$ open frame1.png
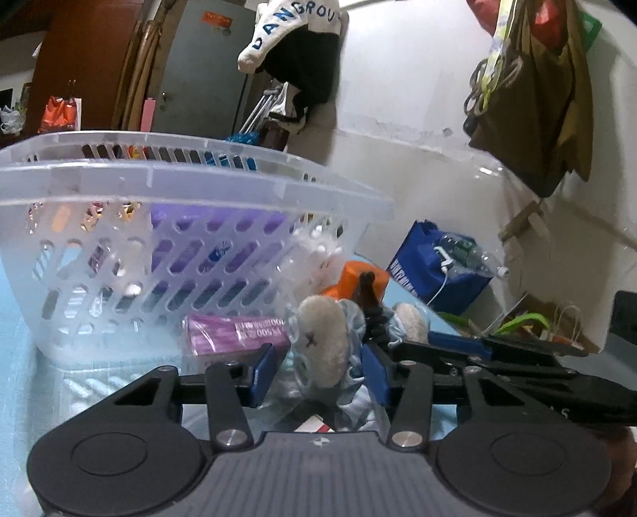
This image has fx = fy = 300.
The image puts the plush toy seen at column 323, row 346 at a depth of 6 inches.
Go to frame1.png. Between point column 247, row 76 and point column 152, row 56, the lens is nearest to point column 152, row 56.
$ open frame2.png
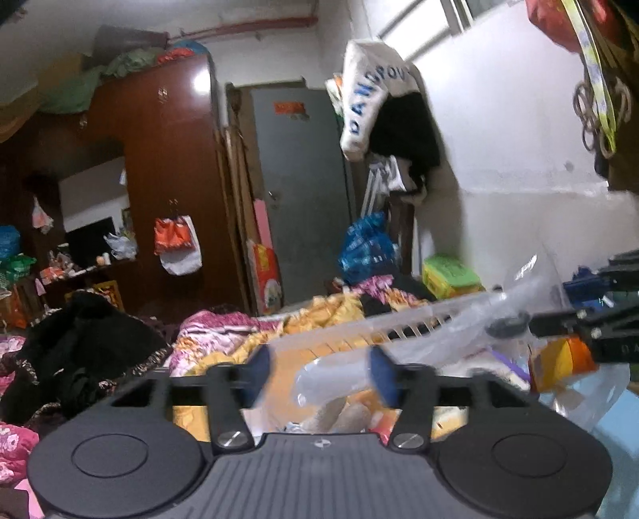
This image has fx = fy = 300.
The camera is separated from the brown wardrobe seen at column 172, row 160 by 74 inches.
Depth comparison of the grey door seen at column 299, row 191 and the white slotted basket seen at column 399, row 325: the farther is the grey door.
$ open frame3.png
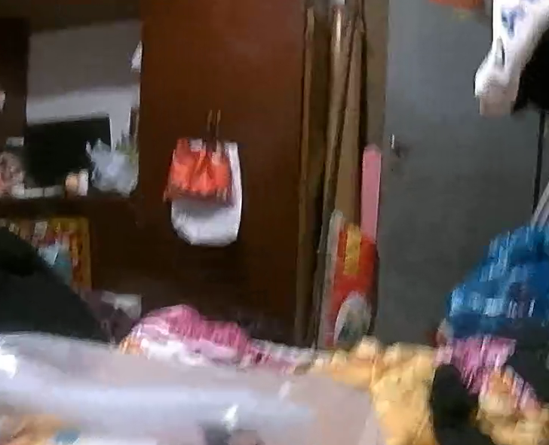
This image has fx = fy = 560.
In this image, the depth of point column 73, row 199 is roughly 105 inches.
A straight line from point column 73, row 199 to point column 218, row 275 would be 33 inches long.
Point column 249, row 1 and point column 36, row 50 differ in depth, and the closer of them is point column 249, row 1.
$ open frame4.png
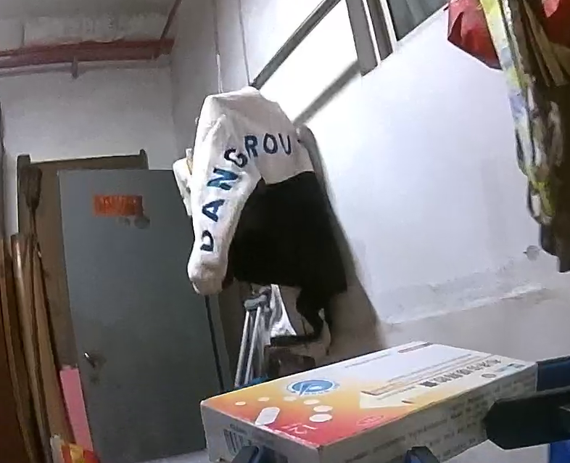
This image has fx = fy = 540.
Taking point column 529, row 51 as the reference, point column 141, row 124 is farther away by 98 inches.
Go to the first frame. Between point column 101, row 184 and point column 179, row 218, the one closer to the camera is point column 101, row 184.
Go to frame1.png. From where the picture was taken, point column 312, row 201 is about 6 inches away.
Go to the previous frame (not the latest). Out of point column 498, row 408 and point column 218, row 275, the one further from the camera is point column 218, row 275.
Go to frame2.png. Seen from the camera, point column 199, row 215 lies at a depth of 81 inches.
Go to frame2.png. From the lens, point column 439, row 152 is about 46 inches away.
